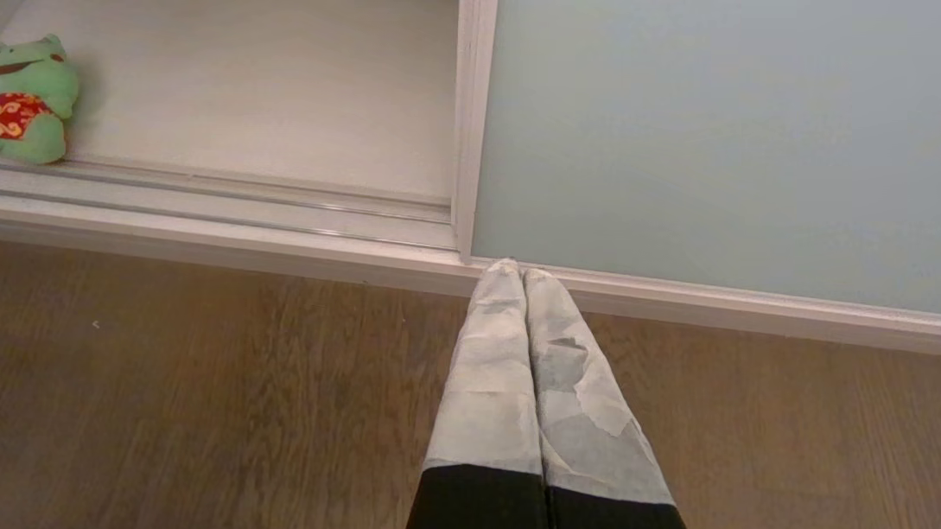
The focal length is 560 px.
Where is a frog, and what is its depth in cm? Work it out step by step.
Location: (25, 79)
Opposite edges: (7, 156), (36, 41)
Span in the image = √((36 − 7)² + (156 − 41)²) = 119 px
Real span ≈ 15.8 cm
Depth = focal length × real span ÷ span in the image = 560 × 15.8 ÷ 119 = 74.4 cm
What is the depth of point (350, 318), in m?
0.760
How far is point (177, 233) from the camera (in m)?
0.737
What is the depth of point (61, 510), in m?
0.640
